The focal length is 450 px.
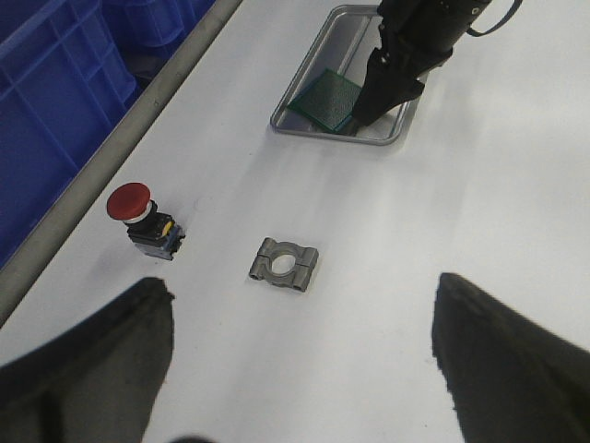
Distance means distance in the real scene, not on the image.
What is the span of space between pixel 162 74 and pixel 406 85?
32.8cm

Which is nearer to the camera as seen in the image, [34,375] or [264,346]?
[34,375]

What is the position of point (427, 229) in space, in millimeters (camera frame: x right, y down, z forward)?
(113, 24, 390)

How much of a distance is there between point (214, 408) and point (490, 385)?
299mm

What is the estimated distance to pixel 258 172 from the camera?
1.564 ft

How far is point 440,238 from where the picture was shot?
382mm

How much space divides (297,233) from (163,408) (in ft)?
0.584

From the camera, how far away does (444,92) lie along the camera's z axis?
48.5 cm

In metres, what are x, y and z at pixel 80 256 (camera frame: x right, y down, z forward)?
(-0.217, 0.056, 0.460)

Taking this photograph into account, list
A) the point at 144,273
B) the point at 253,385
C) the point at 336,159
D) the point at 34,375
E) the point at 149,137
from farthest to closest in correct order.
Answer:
the point at 149,137 → the point at 336,159 → the point at 144,273 → the point at 253,385 → the point at 34,375

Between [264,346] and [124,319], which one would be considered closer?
[124,319]

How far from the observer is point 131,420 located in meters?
0.092

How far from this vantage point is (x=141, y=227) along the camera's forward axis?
398 mm

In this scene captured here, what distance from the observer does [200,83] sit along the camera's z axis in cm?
59.5

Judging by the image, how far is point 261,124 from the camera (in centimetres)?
52.2

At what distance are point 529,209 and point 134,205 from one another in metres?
0.330

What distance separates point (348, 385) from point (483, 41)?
16.11 inches

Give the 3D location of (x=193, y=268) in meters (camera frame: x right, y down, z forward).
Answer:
(-0.096, 0.062, 0.421)

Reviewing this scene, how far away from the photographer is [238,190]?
46.8 cm

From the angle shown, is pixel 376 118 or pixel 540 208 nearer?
pixel 540 208

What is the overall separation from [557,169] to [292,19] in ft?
1.328

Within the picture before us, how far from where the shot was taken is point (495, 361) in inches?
3.29

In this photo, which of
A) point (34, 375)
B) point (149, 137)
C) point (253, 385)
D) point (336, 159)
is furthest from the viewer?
point (149, 137)
